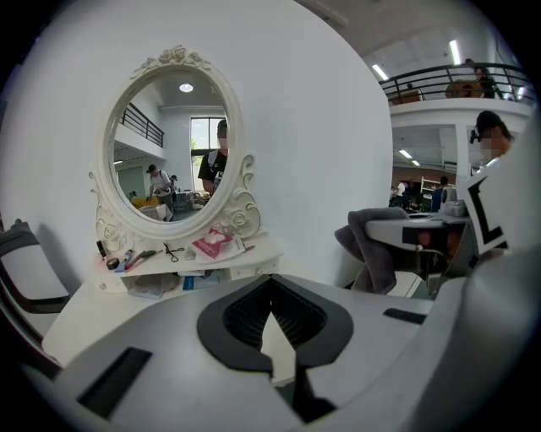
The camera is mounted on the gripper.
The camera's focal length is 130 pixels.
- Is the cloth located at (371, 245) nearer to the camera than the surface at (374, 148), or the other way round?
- The cloth located at (371, 245)
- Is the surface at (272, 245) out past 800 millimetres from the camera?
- No
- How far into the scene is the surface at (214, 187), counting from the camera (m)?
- 0.409 metres
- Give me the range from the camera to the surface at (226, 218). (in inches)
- 17.3 inches
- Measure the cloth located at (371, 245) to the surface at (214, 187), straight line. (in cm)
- 44.0 centimetres
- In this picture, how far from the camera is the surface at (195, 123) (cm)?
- 35.4 centimetres
